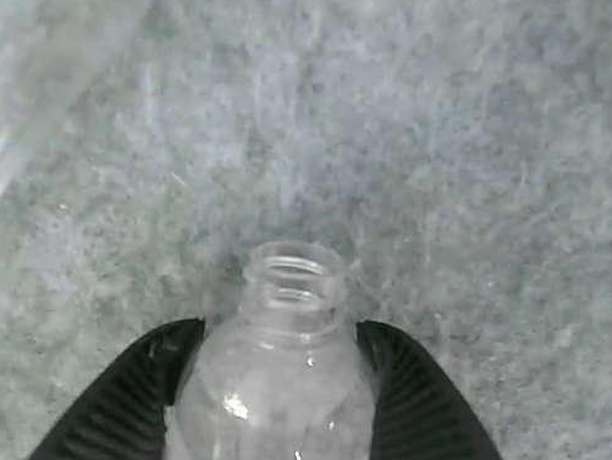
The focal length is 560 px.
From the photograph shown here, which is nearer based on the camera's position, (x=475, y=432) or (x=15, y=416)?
(x=475, y=432)

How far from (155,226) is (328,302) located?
0.04m

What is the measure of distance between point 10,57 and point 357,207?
0.07 m

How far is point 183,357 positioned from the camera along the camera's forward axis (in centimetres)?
11.4

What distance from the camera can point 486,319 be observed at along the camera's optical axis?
13.1 cm

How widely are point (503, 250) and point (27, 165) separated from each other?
4.09 inches

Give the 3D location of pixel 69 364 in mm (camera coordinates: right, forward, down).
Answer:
(-56, 131, 32)

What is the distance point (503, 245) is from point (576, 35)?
0.04m

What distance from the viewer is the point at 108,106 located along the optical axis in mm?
113

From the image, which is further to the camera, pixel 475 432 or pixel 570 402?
pixel 570 402

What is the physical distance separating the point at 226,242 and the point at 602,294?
8.8cm

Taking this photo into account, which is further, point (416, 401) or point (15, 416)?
point (15, 416)

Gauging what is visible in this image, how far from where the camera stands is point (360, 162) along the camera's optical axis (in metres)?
0.12

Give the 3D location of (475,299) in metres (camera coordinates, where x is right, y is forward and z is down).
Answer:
(0.039, 0.129, 0.016)

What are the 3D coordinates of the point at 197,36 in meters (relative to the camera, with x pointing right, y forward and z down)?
(-0.021, 0.109, -0.037)

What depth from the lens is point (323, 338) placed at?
0.12 metres

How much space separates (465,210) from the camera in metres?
0.12

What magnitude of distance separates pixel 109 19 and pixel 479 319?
0.335 feet

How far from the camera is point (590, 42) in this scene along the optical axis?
4.39 inches

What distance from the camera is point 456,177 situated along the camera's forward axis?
0.12 m

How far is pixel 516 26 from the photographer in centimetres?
11.0
